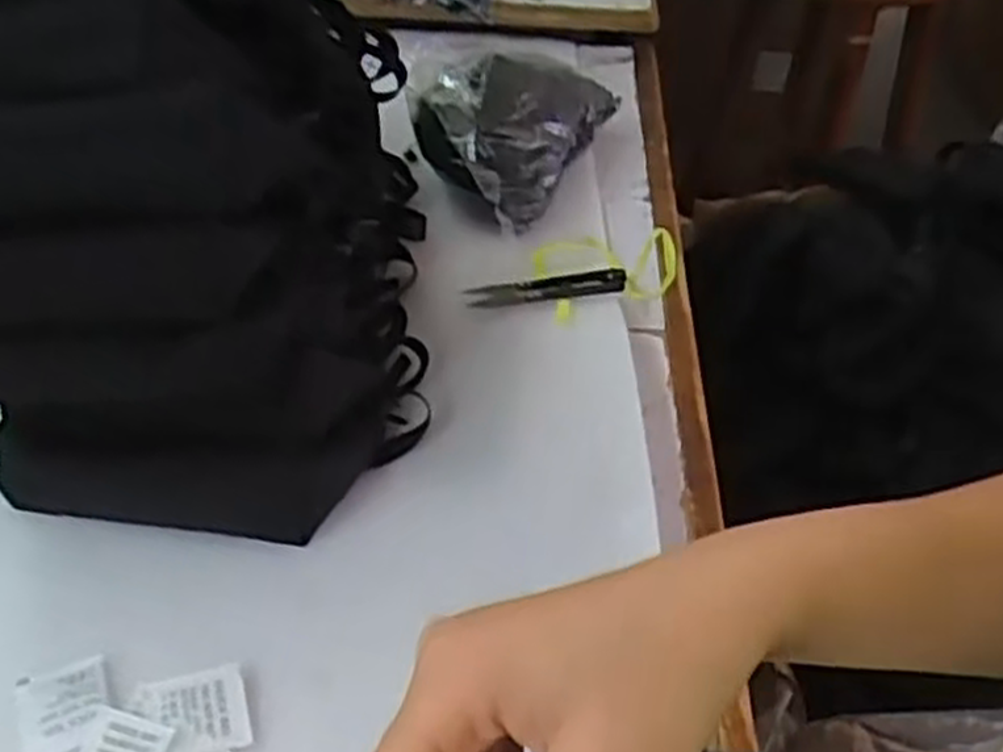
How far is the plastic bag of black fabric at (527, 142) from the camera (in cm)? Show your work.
Edges: (413, 93), (555, 193)
Real size ≈ 11.6 cm
Size in pixels = √((555 − 413)² + (193 − 93)²) = 174 px
Focal length ≈ 1040 px
Depth = focal length × real size ÷ size in pixels = 1040 × 11.6 ÷ 174 = 69.3 cm
